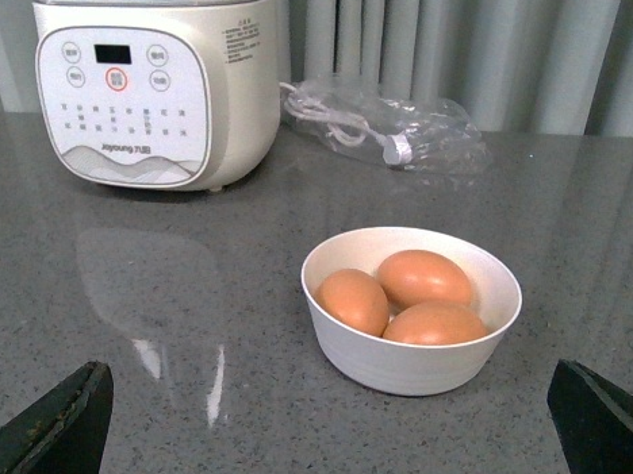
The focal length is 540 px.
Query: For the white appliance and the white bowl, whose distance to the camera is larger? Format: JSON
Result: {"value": "white appliance"}
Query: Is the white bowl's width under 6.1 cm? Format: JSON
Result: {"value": false}
